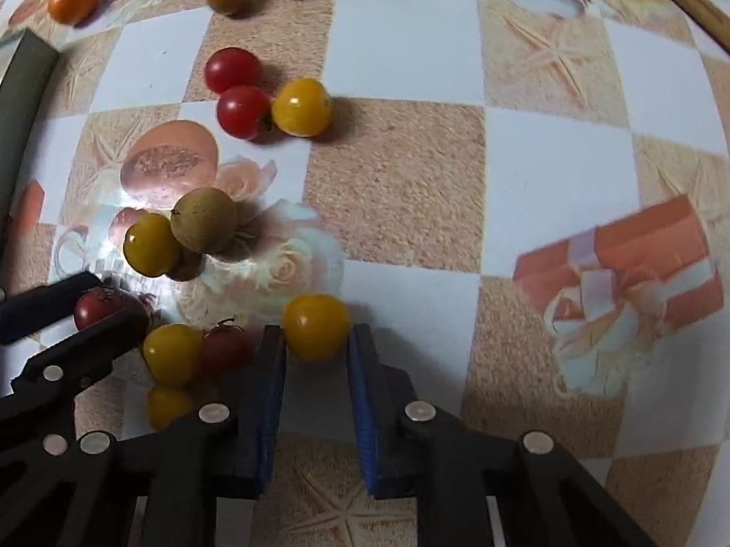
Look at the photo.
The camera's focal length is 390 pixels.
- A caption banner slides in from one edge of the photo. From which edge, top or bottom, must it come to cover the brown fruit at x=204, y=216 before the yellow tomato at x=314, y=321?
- Top
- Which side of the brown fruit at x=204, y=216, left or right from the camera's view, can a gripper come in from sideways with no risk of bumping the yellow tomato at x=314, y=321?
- Left
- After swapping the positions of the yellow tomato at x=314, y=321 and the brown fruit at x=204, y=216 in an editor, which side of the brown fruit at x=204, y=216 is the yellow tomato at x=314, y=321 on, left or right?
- Left
